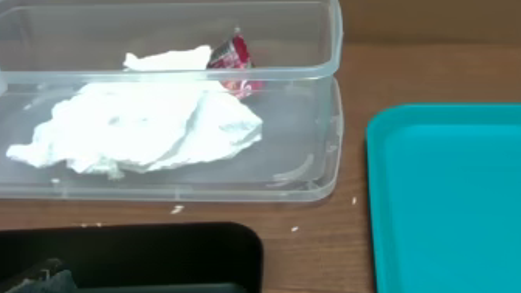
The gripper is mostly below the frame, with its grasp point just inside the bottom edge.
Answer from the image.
TCP approach offset of the tissue near (x=137, y=126) - 27.7 cm.
the red snack wrapper near (x=230, y=56) side relative to gripper (left/right) - Left.
sideways move to the tissue near (x=137, y=126) - 14.3 cm left.
tool tip to the red snack wrapper near (x=230, y=56) along axis - 38.2 cm.
